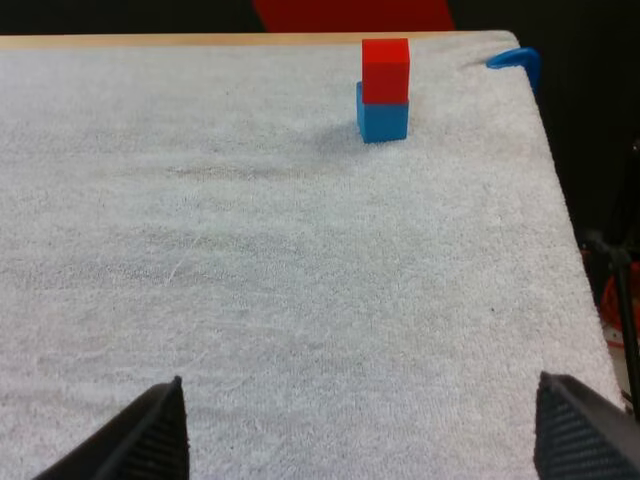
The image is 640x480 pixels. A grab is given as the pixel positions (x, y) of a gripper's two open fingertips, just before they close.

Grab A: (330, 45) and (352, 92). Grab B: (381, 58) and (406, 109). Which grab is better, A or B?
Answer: B

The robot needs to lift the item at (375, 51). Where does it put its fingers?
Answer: [[349, 85], [420, 81]]

